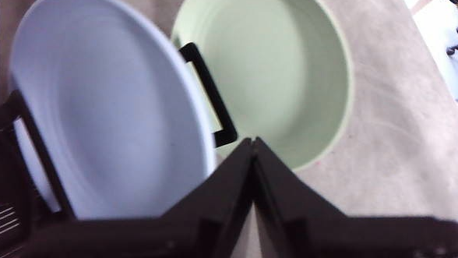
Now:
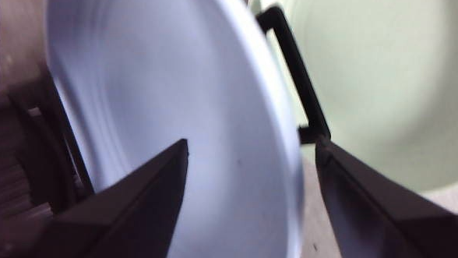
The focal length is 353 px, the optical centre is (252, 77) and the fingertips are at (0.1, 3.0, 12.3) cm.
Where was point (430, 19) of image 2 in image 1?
[294, 51]
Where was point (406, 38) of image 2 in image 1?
[281, 64]
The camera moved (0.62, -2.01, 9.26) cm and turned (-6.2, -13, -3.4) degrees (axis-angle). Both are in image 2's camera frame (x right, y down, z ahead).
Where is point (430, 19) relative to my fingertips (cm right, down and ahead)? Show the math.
In image 1: (294, 51)
Lens distortion: small
With the camera's turn undone = (294, 51) rotated by (6.2, 13, 3.4) degrees = (383, 15)
Disparity in x = 383 - 430 = -47 px
Pixels from centre = 383 - 252 = 131 px
Depth = (focal length × move right - pixels from centre × move ahead) / disparity = (353 × 0.62 - 131 × 9.26) / (-47) = (218.86 - 1213.06) / (-47) = -994.2 / (-47) = 21.2 cm
Right of the camera = (x - centre x) × depth / focal length = (430 - 252) × 21.2 / 353 = 10.7 cm
Down from the camera = (y - centre y) × depth / focal length = (19 - 77) × 21.2 / 353 = -3.5 cm
From the fingertips = (right, down, depth) - fingertips = (10.7, -3.5, 21.2) - (0.1, 3.0, 12.3) = (10.6, -6.5, 8.9) cm
Is that point where the fingertips would close? no
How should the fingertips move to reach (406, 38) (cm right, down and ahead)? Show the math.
In image 1: (281, 64)
Lens distortion: small
With the camera's turn undone = (281, 64) rotated by (6.2, 13, 3.4) degrees = (367, 28)
Disparity in x = 367 - 406 = -39 px
Pixels from centre = 367 - 252 = 115 px
Depth = (focal length × move right - pixels from centre × move ahead) / disparity = (353 × 0.62 - 115 × 9.26) / (-39) = (218.86 - 1064.9) / (-39) = -846.04 / (-39) = 21.7 cm
Right of the camera = (x - centre x) × depth / focal length = (406 - 252) × 21.7 / 353 = 9.5 cm
Down from the camera = (y - centre y) × depth / focal length = (38 - 77) × 21.7 / 353 = -2.4 cm
From the fingertips = (right, down, depth) - fingertips = (9.5, -2.4, 21.7) - (0.1, 3.0, 12.3) = (9.4, -5.4, 9.4) cm
Is that point where the fingertips would close? no
